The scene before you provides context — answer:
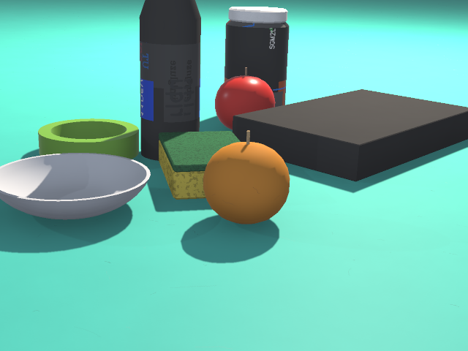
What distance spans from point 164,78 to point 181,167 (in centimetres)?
12.7

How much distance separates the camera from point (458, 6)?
3.489 m

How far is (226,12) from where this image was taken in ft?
8.655

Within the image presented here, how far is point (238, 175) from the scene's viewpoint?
48.7 centimetres

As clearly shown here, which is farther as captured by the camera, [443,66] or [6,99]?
[443,66]

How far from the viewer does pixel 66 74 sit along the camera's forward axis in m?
1.141

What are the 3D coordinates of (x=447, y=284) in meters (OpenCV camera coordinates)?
(0.137, 0.069, 0.432)

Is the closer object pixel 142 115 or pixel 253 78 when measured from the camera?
pixel 142 115

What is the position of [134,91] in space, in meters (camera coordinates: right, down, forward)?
(-0.150, -0.128, 1.022)

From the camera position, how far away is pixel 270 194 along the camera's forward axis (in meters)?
0.491

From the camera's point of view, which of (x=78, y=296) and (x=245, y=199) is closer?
(x=78, y=296)

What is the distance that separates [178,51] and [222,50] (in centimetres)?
89.4

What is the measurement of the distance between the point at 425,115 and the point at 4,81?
2.164 feet

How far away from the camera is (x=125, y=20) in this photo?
2.165 m

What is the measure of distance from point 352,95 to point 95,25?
1.278 m

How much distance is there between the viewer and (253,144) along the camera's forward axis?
0.509 metres

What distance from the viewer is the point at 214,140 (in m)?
0.639

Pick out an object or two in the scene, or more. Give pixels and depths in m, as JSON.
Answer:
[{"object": "bowl", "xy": [71, 184], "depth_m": 0.578}]
